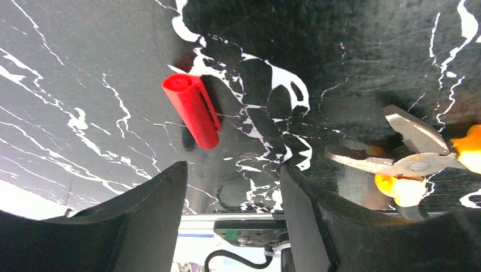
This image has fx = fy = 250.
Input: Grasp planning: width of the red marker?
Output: I'd put it at 14mm.
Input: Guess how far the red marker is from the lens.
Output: About 92mm.
